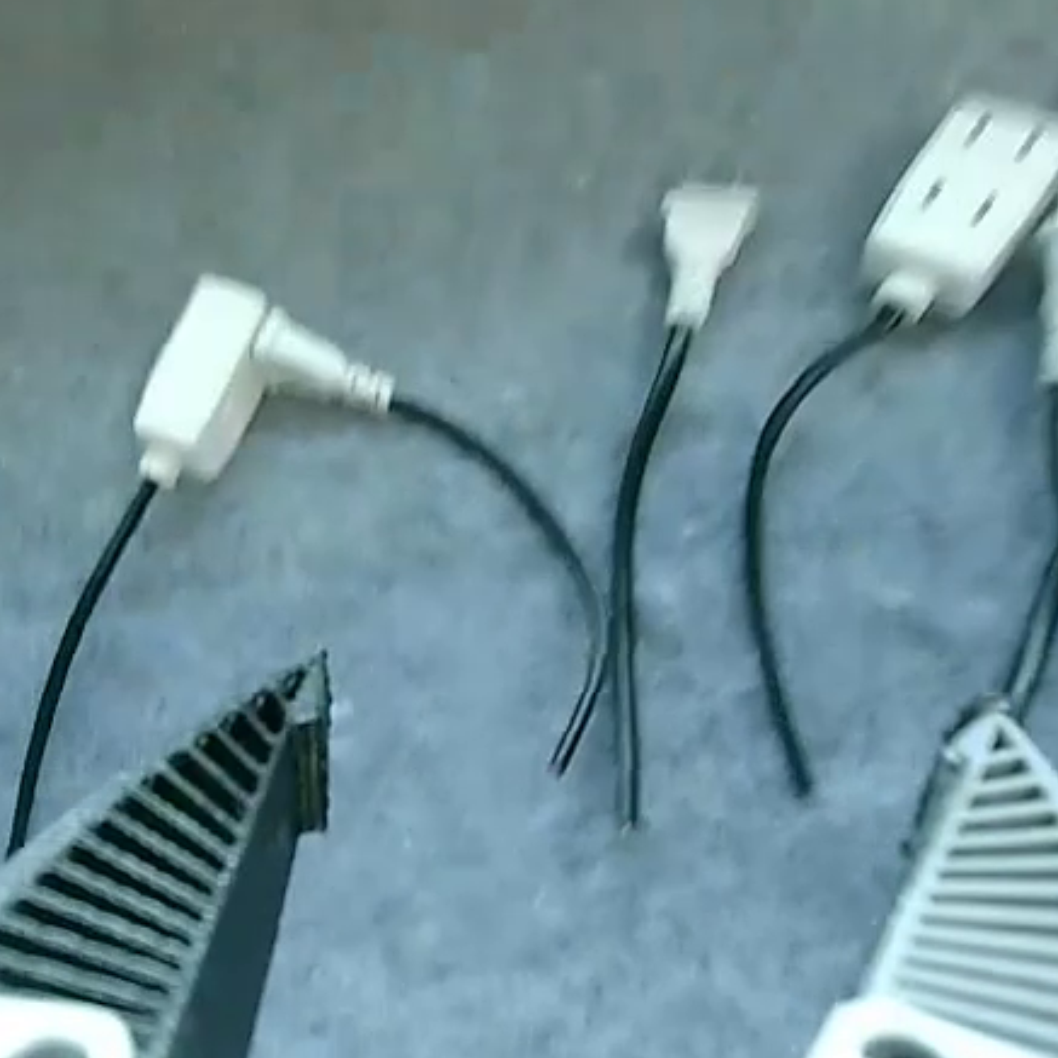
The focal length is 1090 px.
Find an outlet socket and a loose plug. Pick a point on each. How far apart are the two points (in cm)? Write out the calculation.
Outlet socket: pixel (976, 187), depth ~ 24.9 cm
Loose plug: pixel (705, 233), depth ~ 27.4 cm
Gap across the image ~ 5.4 cm
Depth gap = 27.4 - 24.9 = 2.5 cm
Straight-line distance = sqrt(gap across the image**2 + depth gap**2) = sqrt(5.4**2 + 2.5**2) = 6.0 cm
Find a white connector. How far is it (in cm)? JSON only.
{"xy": [207, 381], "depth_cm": 27.8}
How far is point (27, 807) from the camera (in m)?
0.27
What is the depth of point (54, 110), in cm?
37.1
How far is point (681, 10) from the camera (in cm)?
31.9
